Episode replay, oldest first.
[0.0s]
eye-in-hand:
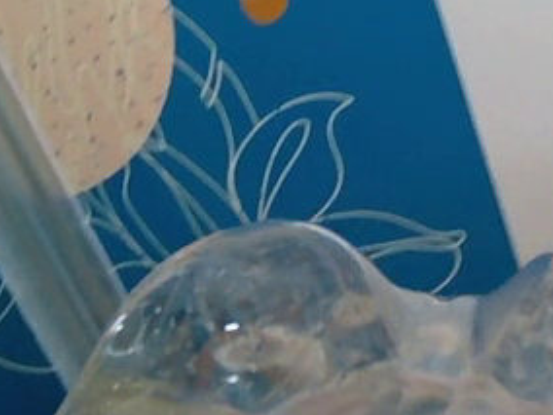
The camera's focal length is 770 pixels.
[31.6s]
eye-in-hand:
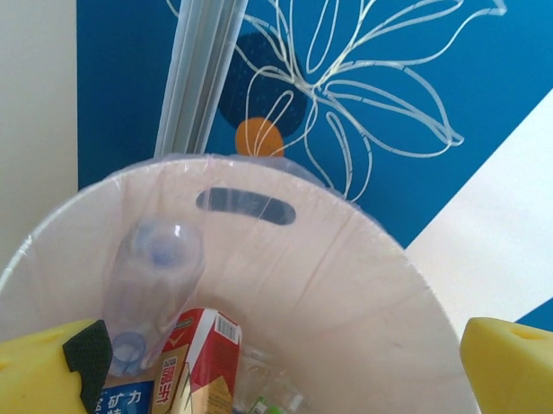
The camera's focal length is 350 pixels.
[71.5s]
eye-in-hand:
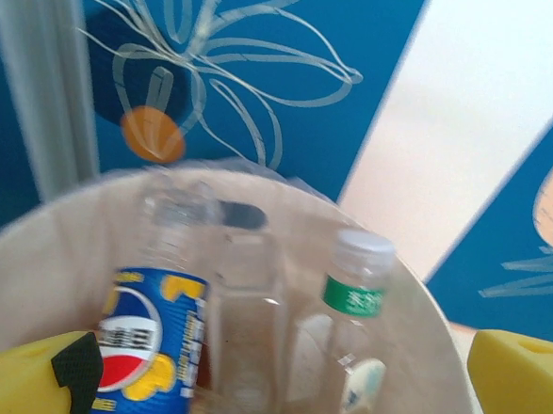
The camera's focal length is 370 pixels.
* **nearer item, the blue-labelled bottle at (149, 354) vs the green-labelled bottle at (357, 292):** the blue-labelled bottle
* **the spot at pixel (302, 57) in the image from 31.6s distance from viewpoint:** 12.6 in
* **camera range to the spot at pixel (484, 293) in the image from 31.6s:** 13.4 in
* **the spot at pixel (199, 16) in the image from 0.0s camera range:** 15.9 in
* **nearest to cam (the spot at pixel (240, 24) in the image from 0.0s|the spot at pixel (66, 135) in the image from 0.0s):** the spot at pixel (240, 24) in the image from 0.0s
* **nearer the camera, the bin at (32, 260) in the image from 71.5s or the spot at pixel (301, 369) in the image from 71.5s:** the bin at (32, 260) in the image from 71.5s
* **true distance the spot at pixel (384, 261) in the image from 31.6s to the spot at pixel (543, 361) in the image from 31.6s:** 8.7 in
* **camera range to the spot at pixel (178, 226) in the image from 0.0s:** 18.6 in
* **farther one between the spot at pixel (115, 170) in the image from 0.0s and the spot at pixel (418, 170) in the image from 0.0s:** the spot at pixel (115, 170) in the image from 0.0s
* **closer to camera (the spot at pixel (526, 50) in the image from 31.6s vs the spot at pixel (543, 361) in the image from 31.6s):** the spot at pixel (543, 361) in the image from 31.6s
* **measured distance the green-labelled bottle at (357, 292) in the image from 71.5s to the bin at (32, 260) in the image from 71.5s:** 7.8 in
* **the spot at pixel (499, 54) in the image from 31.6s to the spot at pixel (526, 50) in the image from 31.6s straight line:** 0.6 in
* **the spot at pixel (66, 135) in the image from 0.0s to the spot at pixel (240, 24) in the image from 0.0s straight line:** 5.4 in
